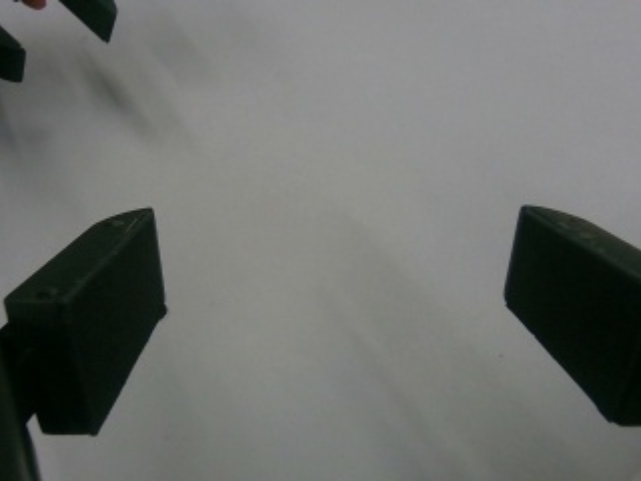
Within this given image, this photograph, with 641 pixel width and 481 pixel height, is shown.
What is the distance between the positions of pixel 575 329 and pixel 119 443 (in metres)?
0.177

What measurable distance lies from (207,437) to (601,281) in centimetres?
15.5

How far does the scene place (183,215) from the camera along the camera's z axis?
240 mm

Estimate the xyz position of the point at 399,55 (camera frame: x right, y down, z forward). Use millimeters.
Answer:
(51, -121, 285)

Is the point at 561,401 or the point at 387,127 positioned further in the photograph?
the point at 387,127

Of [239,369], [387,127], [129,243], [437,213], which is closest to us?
[129,243]

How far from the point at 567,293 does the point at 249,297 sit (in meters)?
0.147

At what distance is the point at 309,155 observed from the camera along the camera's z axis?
0.250 metres

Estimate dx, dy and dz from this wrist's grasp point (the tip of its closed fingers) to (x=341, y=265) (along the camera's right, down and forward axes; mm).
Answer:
(5, 6, 97)

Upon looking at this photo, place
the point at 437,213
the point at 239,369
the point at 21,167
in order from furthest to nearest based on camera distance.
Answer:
the point at 21,167
the point at 437,213
the point at 239,369

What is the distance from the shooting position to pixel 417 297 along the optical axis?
0.644 feet

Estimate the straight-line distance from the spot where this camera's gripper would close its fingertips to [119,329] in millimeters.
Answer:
55

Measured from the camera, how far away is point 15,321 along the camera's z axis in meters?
0.063

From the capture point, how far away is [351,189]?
23.3cm

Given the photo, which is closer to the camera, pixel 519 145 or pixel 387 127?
pixel 519 145

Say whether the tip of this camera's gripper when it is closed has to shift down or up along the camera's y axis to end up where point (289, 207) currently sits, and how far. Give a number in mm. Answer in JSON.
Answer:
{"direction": "up", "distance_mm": 24}

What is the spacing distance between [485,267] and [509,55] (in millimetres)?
151

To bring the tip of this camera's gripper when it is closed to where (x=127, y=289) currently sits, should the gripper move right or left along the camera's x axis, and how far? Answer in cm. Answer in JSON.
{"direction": "left", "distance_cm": 4.2}

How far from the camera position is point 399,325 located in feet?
0.624

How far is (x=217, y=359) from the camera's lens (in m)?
0.193

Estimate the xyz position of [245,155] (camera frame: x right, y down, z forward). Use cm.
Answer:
(-4.5, -5.1, 25.7)

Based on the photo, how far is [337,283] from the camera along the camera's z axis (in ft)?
0.672

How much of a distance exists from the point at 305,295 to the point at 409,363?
55mm

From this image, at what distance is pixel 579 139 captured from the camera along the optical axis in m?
0.230

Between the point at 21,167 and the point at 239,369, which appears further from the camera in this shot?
the point at 21,167

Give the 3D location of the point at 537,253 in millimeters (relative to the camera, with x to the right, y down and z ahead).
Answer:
(46, 3, 94)

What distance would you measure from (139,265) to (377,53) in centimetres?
25.2
